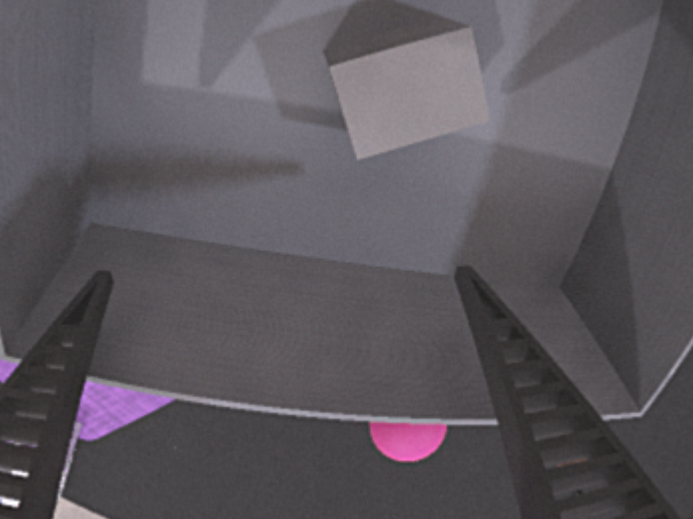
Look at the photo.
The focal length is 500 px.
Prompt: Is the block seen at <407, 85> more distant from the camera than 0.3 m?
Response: No

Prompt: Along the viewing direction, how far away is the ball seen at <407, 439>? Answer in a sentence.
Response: The camera sees the ball seen at <407, 439> at a depth of 0.231 m.

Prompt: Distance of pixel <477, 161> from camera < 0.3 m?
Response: Yes

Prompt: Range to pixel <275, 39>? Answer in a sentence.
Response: The range from the camera to pixel <275, 39> is 0.158 m.

